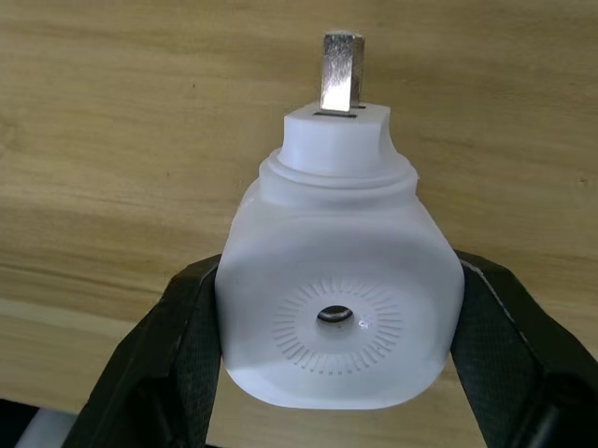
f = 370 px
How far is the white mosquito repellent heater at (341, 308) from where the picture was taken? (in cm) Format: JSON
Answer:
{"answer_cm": 8.6}
